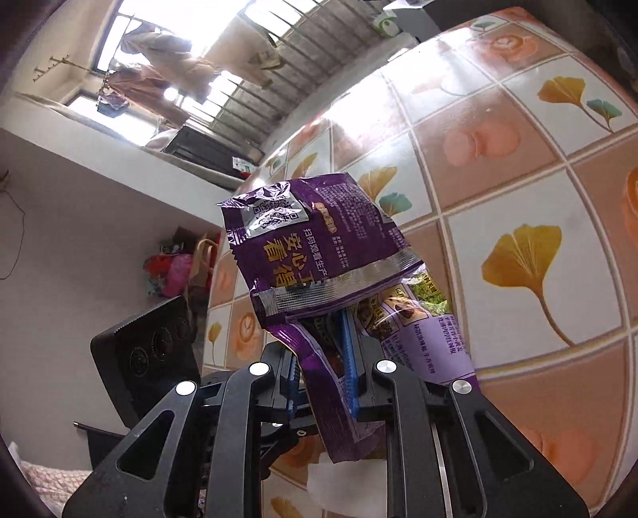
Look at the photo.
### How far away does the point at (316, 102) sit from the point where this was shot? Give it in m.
1.7

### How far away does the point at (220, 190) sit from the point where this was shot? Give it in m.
1.4

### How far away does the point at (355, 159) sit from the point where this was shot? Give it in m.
0.2

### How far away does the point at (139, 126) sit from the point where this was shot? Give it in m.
1.7

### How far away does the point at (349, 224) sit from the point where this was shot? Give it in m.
0.1

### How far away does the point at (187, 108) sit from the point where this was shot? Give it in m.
1.7

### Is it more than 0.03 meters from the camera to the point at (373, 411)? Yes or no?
yes

